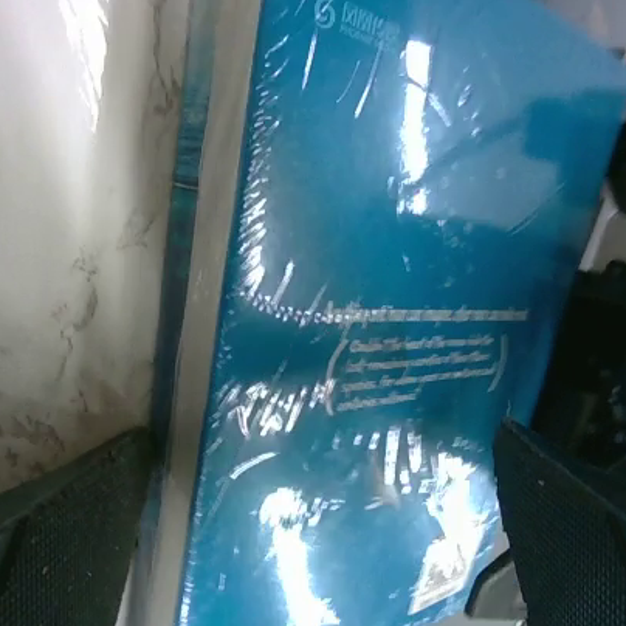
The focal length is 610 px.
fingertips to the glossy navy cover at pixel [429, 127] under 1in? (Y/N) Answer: N
